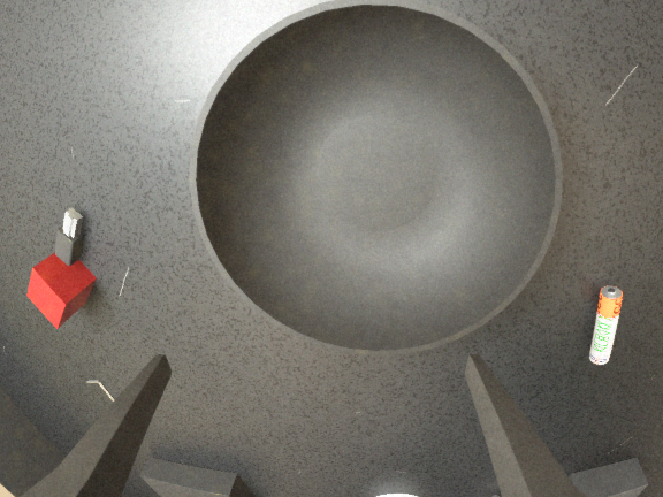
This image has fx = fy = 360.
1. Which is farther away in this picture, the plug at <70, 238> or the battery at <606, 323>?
Between the battery at <606, 323> and the plug at <70, 238>, the one that lies farther from the camera is the plug.
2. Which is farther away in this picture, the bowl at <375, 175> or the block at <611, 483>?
Between the block at <611, 483> and the bowl at <375, 175>, the one that lies farther from the camera is the block.
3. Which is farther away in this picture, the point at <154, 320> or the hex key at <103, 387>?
Between the hex key at <103, 387> and the point at <154, 320>, the one that lies farther from the camera is the hex key at <103, 387>.
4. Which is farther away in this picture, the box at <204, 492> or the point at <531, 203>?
Between the point at <531, 203> and the box at <204, 492>, the one that lies farther from the camera is the box at <204, 492>.
